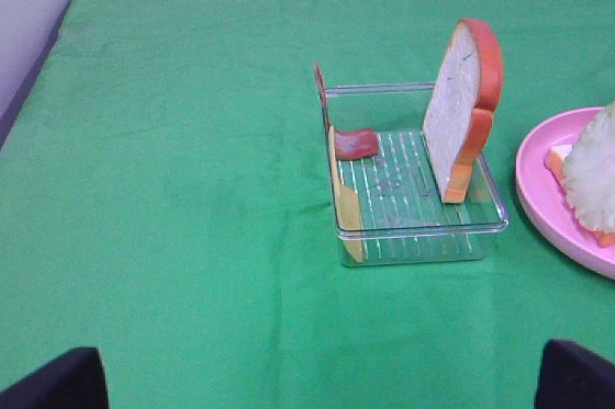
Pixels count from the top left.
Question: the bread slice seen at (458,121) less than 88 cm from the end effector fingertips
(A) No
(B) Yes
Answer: B

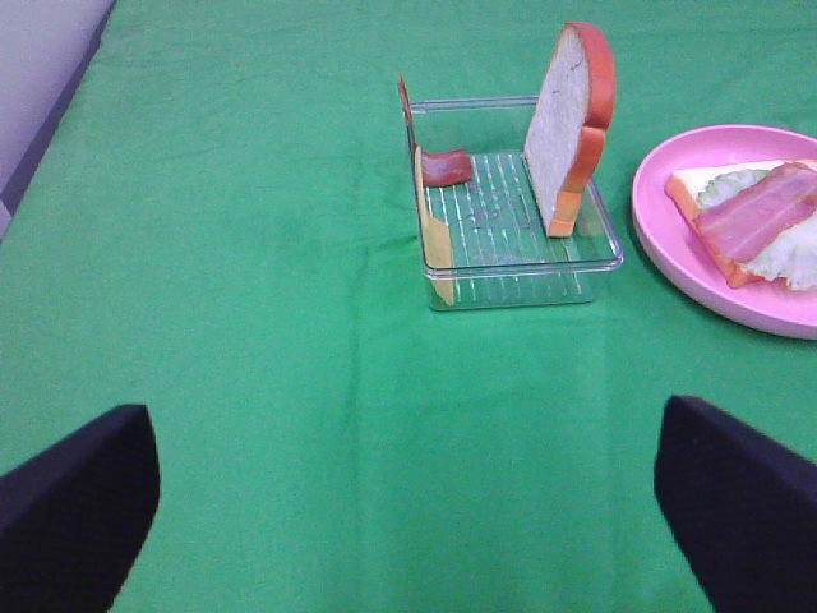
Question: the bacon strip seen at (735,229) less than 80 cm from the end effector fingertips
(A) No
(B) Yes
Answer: B

